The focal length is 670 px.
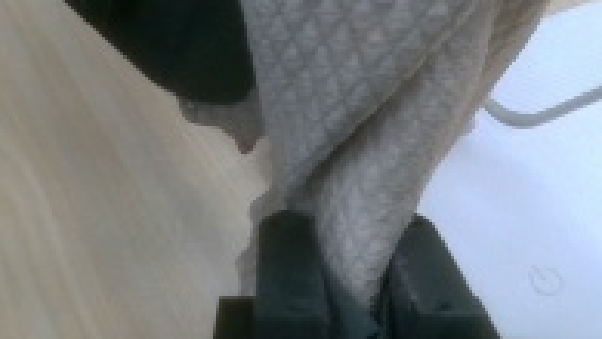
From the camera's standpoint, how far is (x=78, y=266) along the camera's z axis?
8.28 inches

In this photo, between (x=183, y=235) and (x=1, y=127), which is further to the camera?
(x=1, y=127)

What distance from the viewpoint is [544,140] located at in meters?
0.239

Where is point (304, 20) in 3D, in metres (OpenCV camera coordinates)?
(0.000, -0.018, 0.084)

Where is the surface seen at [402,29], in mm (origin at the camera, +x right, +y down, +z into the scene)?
(12, -16, 81)

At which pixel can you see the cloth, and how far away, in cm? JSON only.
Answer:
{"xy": [399, 16], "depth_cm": 8.0}

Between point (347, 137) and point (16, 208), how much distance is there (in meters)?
0.170

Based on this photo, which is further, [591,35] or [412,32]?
[591,35]

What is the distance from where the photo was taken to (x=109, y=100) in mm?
262

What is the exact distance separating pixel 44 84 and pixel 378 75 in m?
0.215

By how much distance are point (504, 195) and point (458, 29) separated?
148mm

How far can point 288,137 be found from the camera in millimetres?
93

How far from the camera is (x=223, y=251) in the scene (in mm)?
218

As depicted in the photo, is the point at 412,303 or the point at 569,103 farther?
the point at 569,103

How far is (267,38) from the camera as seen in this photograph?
3.48 inches

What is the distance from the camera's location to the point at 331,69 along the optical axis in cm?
8.5

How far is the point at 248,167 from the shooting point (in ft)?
0.796

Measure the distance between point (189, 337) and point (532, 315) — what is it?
3.94 inches
